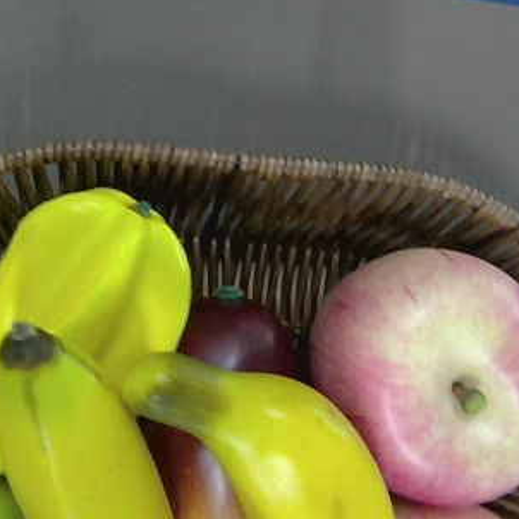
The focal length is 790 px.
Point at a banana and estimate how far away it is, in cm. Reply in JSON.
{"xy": [83, 475], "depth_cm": 20.1}
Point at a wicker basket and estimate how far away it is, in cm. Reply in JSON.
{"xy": [277, 225], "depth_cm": 30.2}
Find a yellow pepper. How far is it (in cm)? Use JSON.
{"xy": [93, 268], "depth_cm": 23.6}
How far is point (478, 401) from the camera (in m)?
0.242
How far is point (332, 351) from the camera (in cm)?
25.6
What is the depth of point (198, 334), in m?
0.257
